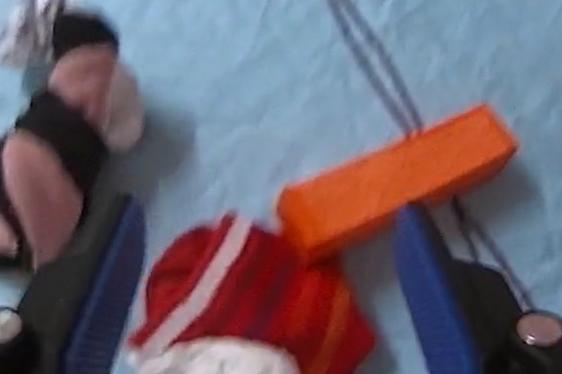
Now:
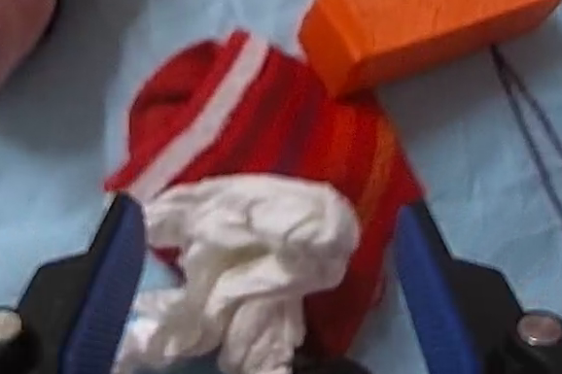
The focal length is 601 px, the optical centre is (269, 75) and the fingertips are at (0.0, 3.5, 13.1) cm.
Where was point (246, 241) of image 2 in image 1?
out of view
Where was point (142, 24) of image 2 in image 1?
[154, 209]
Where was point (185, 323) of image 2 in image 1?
out of view
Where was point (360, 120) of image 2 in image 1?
[322, 286]
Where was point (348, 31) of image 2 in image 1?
[305, 221]
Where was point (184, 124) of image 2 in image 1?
[184, 295]
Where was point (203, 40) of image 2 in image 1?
[199, 224]
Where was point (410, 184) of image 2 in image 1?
[365, 331]
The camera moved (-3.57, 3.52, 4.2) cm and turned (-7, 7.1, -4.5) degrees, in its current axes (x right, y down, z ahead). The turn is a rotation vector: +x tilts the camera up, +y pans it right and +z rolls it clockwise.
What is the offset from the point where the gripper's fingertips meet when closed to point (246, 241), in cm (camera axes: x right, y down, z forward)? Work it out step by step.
In image 1: out of view, so can't triangulate
Estimated depth ~ 12.4 cm
Right of the camera = (x - centre x) * depth / focal length = (246 - 269) * 12.4 / 601 = -0.5 cm
Down from the camera = (y - centre y) * depth / focal length = (241 - 75) * 12.4 / 601 = 3.4 cm
From the fingertips = (right, down, depth) - fingertips = (-0.5, 3.4, 12.4) - (0.0, 3.5, 13.1) = (-0.5, -0.1, -0.7) cm
If I closed now, would that point be between the fingertips? yes
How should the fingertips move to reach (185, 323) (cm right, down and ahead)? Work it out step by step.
In image 1: out of view, so can't triangulate
Estimated depth ~ 12.8 cm
Right of the camera ~ -1.9 cm
Down from the camera ~ 5.7 cm
From the fingertips = (right, down, depth) - fingertips = (-1.9, 5.7, 12.8) - (0.0, 3.5, 13.1) = (-1.9, 2.2, -0.3) cm
If I closed now, would that point be between the fingertips? no
